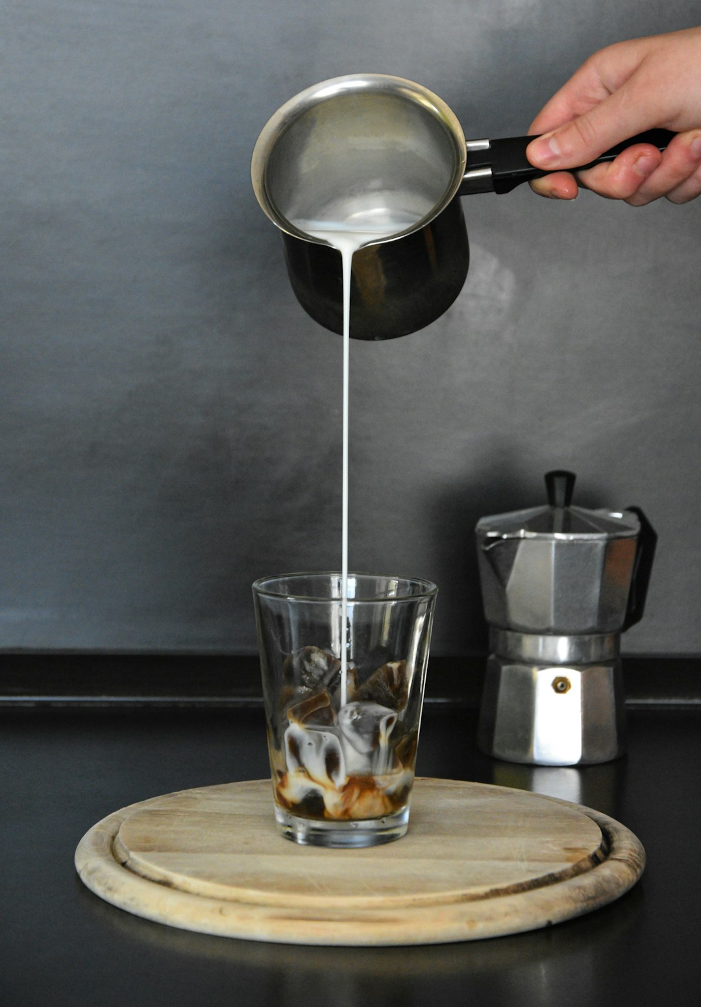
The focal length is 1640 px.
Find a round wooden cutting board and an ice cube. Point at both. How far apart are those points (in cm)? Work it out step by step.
Round wooden cutting board: at (361, 887), depth ≈ 64.8 cm
Ice cube: at (315, 753), depth ≈ 70.4 cm
Gap across the image ≈ 4.8 cm
Depth gap = 70.4 − 64.8 = 5.6 cm
Distance = √(gap across the image² + depth gap²) = √(4.8² + 5.6²) = 7.4 cm
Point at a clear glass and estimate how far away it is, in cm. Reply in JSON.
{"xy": [337, 708], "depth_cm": 70.2}
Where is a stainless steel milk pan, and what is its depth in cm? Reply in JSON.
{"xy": [387, 182], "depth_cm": 83.0}
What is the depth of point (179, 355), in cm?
103.1
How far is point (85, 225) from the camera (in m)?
1.027
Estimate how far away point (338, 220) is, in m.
0.833
